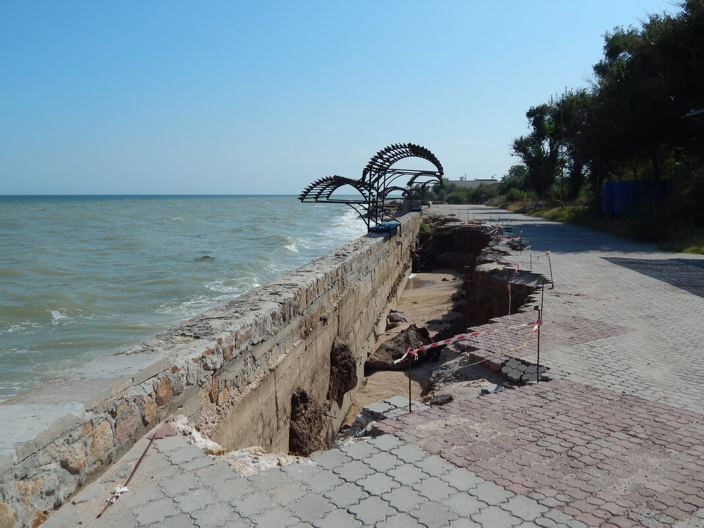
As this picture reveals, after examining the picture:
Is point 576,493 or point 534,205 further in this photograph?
point 534,205

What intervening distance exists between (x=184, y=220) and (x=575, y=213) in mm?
34751

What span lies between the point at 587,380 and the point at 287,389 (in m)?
2.97

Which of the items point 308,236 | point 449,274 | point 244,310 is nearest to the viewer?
point 244,310

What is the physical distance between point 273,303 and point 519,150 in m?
42.3

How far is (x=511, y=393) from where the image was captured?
4.74 m

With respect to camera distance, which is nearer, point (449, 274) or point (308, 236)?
point (449, 274)

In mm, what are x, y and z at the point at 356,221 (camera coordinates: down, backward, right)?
(-4267, -53500, 427)

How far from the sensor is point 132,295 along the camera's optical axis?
13.8 m

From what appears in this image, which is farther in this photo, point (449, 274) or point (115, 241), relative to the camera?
point (115, 241)

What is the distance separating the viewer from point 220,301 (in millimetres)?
13258

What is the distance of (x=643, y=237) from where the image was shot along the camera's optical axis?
686 inches

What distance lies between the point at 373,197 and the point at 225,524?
13.5 metres

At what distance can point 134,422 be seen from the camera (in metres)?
3.31

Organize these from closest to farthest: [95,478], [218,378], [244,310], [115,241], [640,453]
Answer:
1. [95,478]
2. [640,453]
3. [218,378]
4. [244,310]
5. [115,241]

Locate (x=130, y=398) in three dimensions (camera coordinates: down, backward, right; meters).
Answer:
(0.82, -3.29, -1.35)

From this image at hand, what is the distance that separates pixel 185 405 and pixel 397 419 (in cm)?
162

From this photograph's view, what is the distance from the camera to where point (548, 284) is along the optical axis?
9695 millimetres

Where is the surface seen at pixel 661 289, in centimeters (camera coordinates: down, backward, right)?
(44, -952, 549)

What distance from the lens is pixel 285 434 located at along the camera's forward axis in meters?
5.59

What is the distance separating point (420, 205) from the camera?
30.8 m

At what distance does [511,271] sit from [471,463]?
7898mm

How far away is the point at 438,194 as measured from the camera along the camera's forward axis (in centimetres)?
6775
